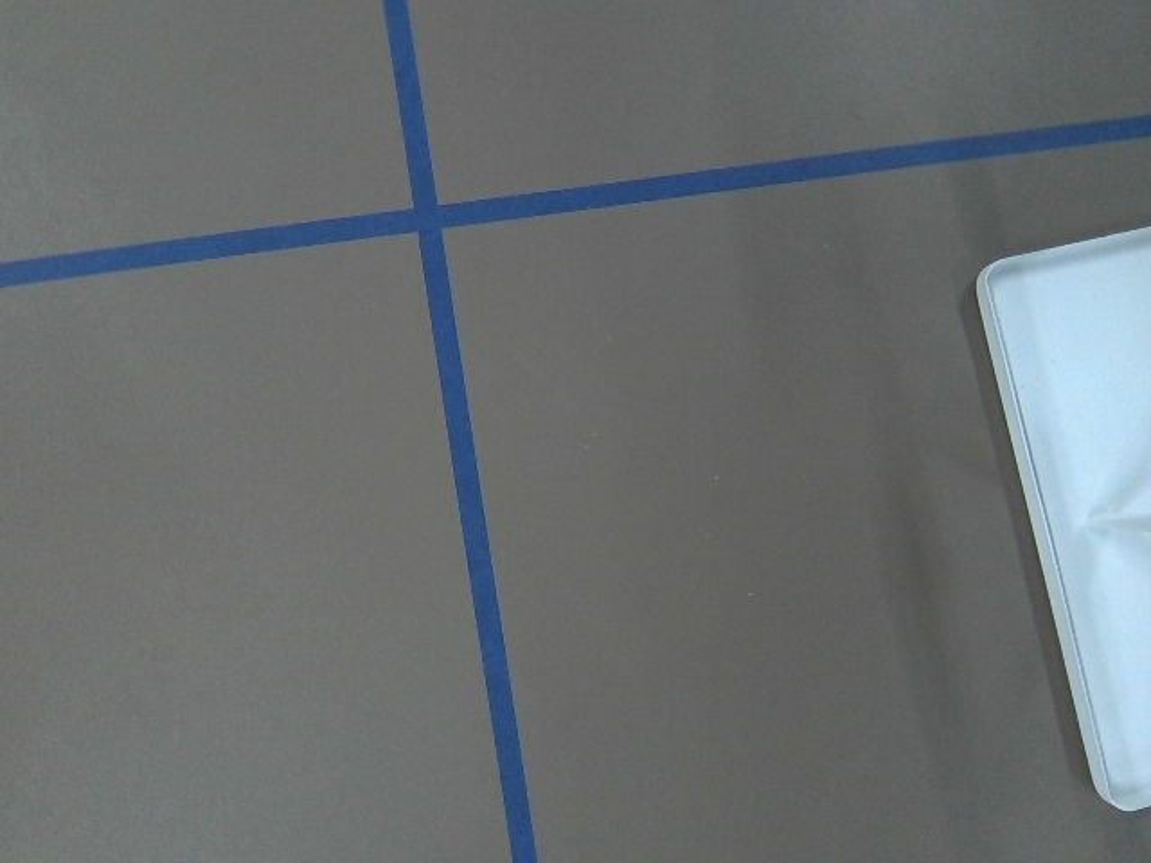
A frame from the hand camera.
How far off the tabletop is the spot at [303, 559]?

Its height is 0.0 centimetres.

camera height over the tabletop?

The camera is at 35.2 centimetres.

